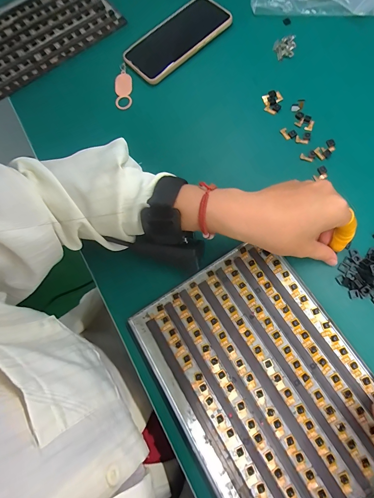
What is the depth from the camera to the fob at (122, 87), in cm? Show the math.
Opposite edges: (123, 62), (123, 110)
True span across the line of sight ≈ 6.9 cm
Span in pixels = 110 - 62 = 48 px
Focal length ≈ 270 px
Depth = focal length · true span / span in pixels = 270 · 6.9 / 48 = 38.8 cm
